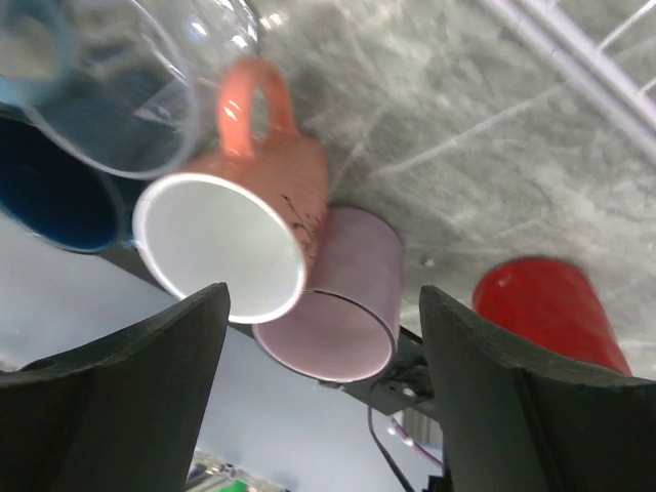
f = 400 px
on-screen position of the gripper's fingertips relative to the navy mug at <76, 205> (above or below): below
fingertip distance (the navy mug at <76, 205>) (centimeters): 19
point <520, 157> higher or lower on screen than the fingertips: higher
